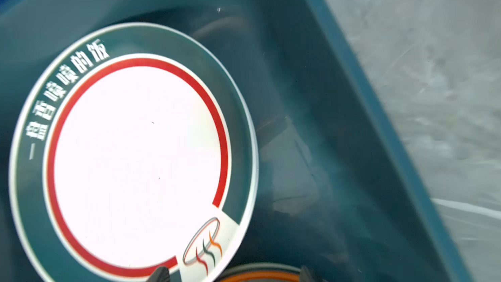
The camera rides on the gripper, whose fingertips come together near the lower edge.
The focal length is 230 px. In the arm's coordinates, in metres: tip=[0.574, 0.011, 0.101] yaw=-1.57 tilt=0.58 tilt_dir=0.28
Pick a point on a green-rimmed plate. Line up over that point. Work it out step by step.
Green-rimmed plate: pixel (134, 166)
Where the gripper would land: (243, 244)
Gap right in the image ≈ -0.085 m
Gap up in the image ≈ 0.044 m
Image right, in the arm's axes = (cos(yaw), sin(yaw)) = (cos(-1.57), sin(-1.57)) = (0.001, -1.000)
Image up, in the arm's axes = (-sin(yaw), cos(yaw)) = (1.000, 0.001)
Move = gap right × image right + gap up × image up = -0.085 × (0.001, -1.000) + 0.044 × (1.000, 0.001) = (0.044, 0.085) m
Goal = tip + move = (0.574, 0.011) + (0.044, 0.085) = (0.618, 0.096) m
Length of the move = √(0.044² + 0.085²) = 0.096 m
Already lined up (within 0.02 m)? 0.096 ≥ 0.02, so no
